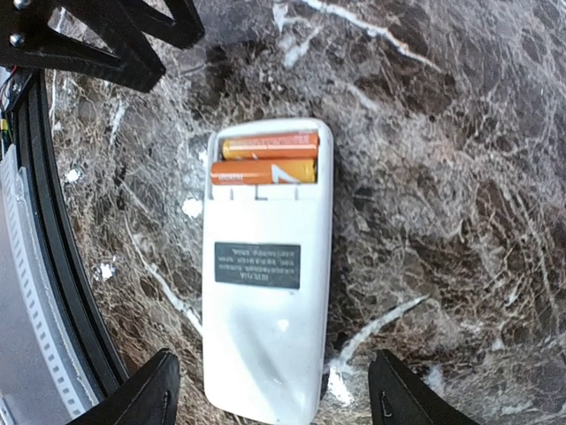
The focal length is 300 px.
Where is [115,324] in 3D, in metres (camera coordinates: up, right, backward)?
(-0.073, -0.105, -0.172)

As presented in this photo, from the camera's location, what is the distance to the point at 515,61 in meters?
0.095

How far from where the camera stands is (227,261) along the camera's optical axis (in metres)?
0.121

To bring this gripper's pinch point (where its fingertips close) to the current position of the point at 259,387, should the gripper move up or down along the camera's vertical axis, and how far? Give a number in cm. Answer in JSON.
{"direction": "down", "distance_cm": 2.1}

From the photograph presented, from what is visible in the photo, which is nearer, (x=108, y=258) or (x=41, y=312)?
(x=108, y=258)

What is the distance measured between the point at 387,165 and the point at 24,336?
36.5 cm

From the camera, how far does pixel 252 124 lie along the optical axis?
0.125 m

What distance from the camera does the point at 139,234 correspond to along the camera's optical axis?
165mm

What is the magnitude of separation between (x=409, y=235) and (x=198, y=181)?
0.103 metres

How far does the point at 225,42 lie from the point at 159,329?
166 millimetres

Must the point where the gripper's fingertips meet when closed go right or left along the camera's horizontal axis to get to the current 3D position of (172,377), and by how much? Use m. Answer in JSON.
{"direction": "left", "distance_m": 0.034}

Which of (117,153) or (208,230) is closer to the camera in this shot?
(208,230)

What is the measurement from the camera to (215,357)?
122 millimetres

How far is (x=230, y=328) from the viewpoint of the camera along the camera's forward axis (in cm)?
11.9

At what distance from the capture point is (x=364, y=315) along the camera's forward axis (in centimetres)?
11.8

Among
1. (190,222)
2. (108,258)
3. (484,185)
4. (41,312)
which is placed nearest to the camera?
(484,185)

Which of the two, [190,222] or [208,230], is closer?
[208,230]

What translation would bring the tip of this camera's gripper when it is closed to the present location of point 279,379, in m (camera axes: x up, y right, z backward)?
(-0.015, 0.001, -0.017)

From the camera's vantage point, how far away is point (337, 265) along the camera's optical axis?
0.123 metres

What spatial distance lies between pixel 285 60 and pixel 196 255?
0.106 meters

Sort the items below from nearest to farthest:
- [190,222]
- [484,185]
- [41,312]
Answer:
[484,185] < [190,222] < [41,312]

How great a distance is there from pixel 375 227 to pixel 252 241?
0.163 ft

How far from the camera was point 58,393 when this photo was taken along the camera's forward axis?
0.664 feet

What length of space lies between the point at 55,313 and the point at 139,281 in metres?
0.116

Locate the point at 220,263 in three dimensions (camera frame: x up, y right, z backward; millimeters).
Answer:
(-20, -22, -122)

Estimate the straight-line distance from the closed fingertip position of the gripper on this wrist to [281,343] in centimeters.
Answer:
1.8

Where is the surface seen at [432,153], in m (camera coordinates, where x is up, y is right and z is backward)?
(0.024, 0.064, -0.111)
